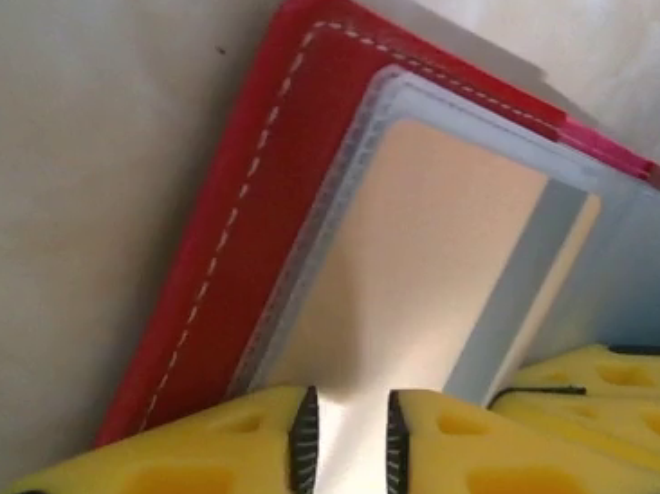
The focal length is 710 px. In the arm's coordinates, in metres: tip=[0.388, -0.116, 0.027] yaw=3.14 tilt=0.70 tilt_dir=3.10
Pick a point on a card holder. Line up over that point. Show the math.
Card holder: pixel (228, 246)
Spot straight below the gripper: (319, 393)
Offset right in the image ≈ -0.011 m
Offset up in the image ≈ 0.028 m
Image right, in the arm's axes = (cos(yaw), sin(yaw)) = (cos(3.14), sin(3.14)) = (-1.000, 0.002)
Image up, in the arm's axes = (-sin(yaw), cos(yaw)) = (-0.002, -1.000)
Move = offset right × image right + offset up × image up = -0.011 × (-1.000, 0.002) + 0.028 × (-0.002, -1.000) = (0.011, -0.028) m
Goal = tip + move = (0.388, -0.116) + (0.011, -0.028) = (0.399, -0.144) m
Length of the move = √(0.011² + (-0.028)²) = 0.030 m
Lined up before the move (within 0.02 m)? 0.030 ≥ 0.02, so no
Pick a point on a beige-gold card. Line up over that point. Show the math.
Beige-gold card: pixel (428, 246)
Spot straight below the gripper: (319, 393)
Offset right in the image ≈ 0.019 m
Offset up in the image ≈ 0.016 m
Image right, in the arm's axes = (cos(yaw), sin(yaw)) = (cos(3.14), sin(3.14)) = (-1.000, 0.002)
Image up, in the arm's axes = (-sin(yaw), cos(yaw)) = (-0.002, -1.000)
Move = offset right × image right + offset up × image up = 0.019 × (-1.000, 0.002) + 0.016 × (-0.002, -1.000) = (-0.019, -0.016) m
Goal = tip + move = (0.388, -0.116) + (-0.019, -0.016) = (0.369, -0.132) m
Length of the move = √((-0.019)² + (-0.016)²) = 0.025 m
Lined up before the move (within 0.02 m)? 0.025 ≥ 0.02, so no
